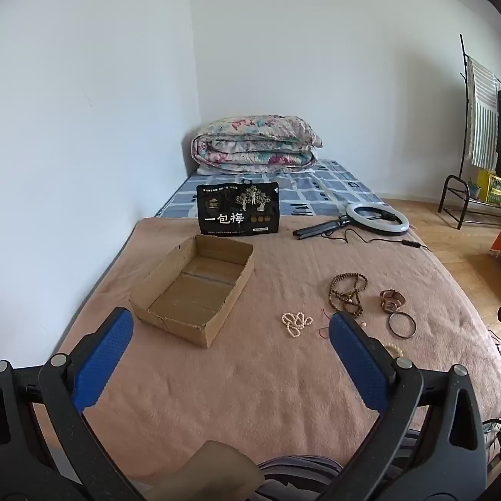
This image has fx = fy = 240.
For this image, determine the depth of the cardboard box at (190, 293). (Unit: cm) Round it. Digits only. 50
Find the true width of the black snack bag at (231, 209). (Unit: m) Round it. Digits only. 0.15
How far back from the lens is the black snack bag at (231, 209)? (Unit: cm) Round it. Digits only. 67
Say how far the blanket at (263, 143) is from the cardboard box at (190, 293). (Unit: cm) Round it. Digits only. 102
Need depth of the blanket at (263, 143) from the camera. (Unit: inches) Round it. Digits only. 49
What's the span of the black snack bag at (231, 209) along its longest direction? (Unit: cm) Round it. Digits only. 23
